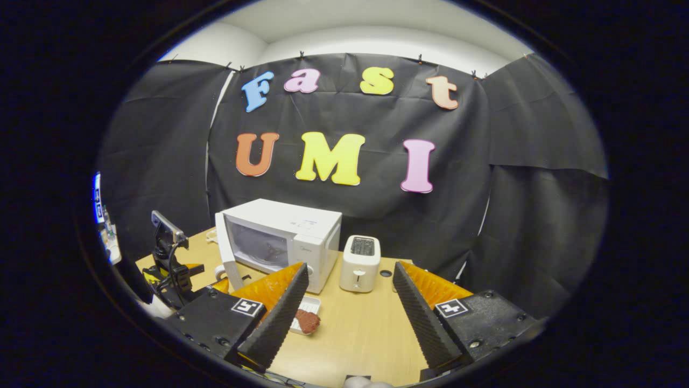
Query: Determine the distance from the microwave at [301, 226] to the food at [308, 321].
Result: 33.2 cm
Query: Determine the distance from point [415, 256] to the toaster at [359, 264].
Result: 54.9 cm
Query: Determine the distance from point [314, 126] to point [442, 234].
Result: 101.3 cm
Query: Determine the distance from point [471, 94] to point [297, 115].
Result: 111.2 cm
